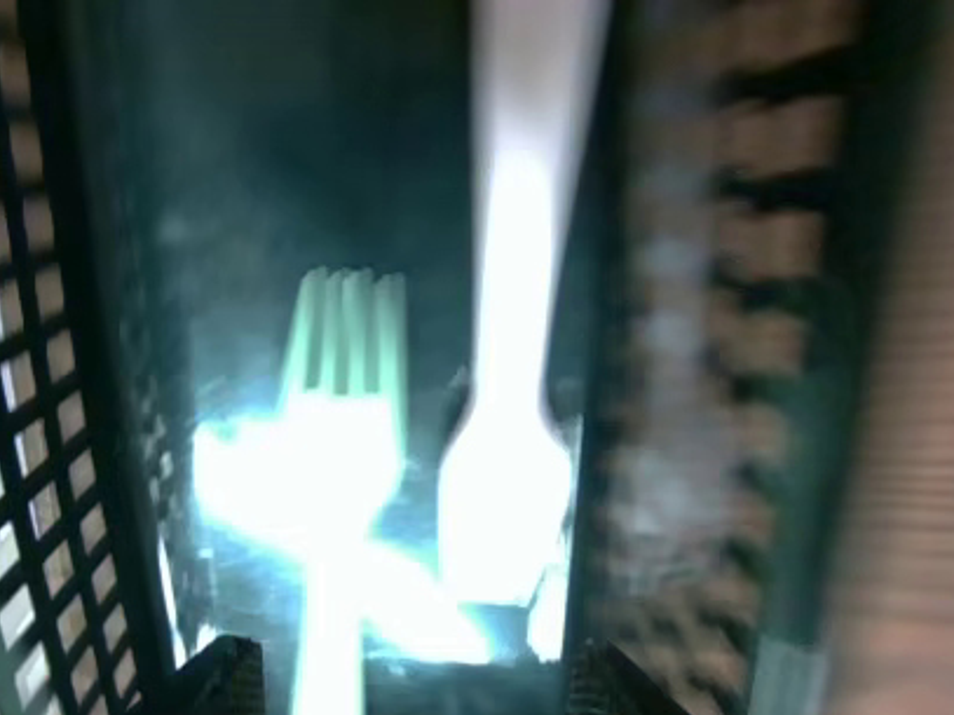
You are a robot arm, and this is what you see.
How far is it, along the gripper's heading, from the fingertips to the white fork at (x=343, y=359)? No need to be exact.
Looks like 8cm.
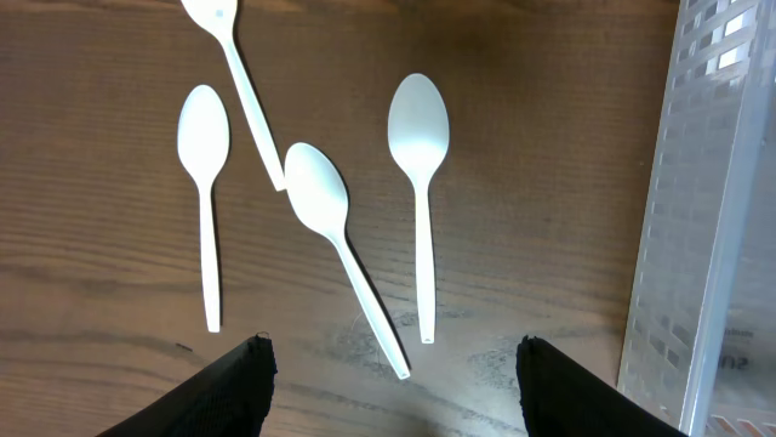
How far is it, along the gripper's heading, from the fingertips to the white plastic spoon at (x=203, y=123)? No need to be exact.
Looks like 19cm.
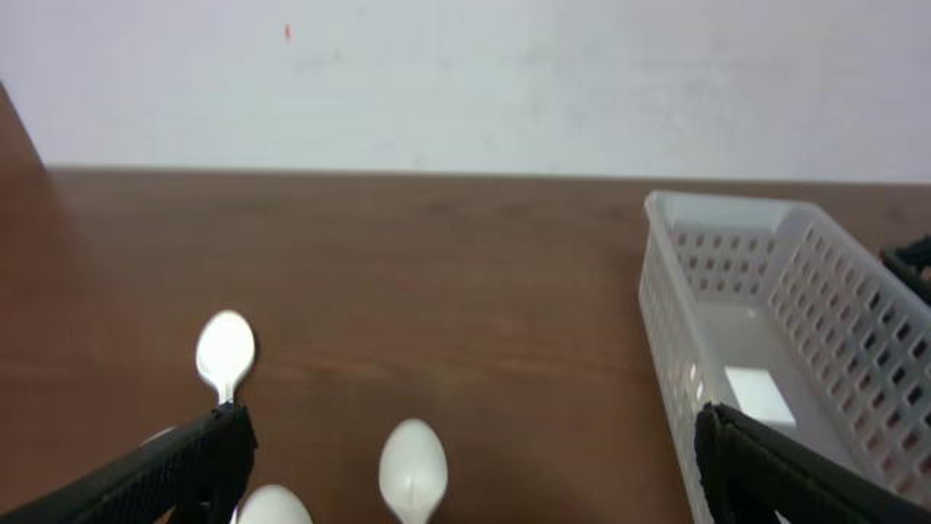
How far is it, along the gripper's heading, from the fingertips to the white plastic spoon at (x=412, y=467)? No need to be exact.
Looks like 12cm.
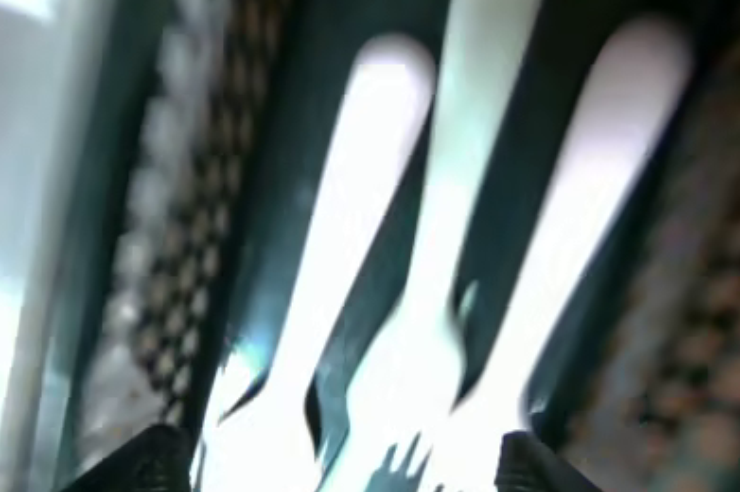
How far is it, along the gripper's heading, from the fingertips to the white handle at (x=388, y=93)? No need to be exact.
Looks like 9cm.
